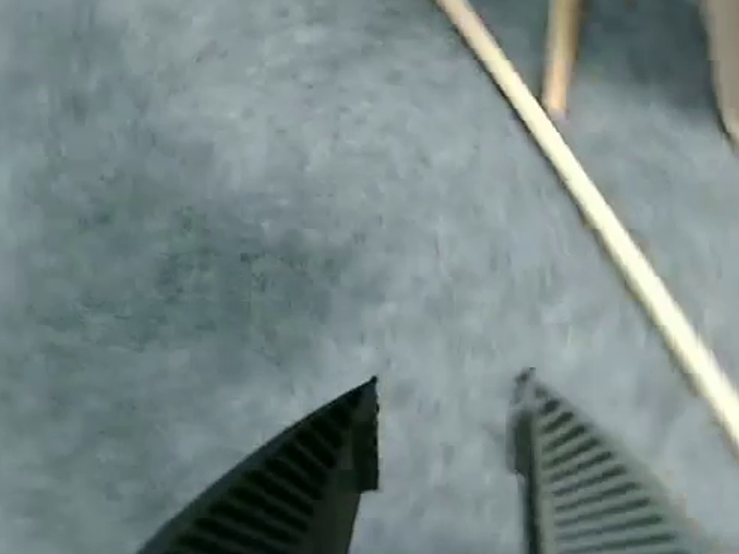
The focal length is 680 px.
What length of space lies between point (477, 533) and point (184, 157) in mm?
140

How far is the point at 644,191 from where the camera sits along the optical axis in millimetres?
171

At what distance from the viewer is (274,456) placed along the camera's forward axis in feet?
0.353

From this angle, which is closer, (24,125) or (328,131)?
(328,131)

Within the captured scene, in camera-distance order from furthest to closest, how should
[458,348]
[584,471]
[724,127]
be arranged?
[458,348] → [724,127] → [584,471]

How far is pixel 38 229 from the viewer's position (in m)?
0.226

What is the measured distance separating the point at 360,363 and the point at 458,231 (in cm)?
4.8

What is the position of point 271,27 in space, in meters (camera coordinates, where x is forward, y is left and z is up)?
(0.198, 0.028, 0.071)

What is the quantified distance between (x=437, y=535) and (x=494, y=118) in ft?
0.387

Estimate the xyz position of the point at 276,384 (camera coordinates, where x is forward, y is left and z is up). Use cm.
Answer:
(20.5, 2.8, -3.2)

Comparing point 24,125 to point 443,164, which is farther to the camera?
point 24,125

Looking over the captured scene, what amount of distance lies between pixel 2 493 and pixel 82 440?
0.038 meters

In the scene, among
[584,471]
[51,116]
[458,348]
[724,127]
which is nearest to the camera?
[584,471]

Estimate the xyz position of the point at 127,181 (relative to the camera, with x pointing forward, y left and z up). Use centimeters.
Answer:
(21.6, 7.4, 2.9)

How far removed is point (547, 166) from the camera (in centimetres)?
17.8

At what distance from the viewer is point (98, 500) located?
0.225 m

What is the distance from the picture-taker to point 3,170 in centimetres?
22.8

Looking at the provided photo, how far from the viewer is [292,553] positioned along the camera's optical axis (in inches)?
3.49

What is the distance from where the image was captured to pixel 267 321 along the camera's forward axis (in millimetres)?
205

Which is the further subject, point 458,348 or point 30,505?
point 30,505

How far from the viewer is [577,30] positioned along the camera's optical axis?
0.174 meters

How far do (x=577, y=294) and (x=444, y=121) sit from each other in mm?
59
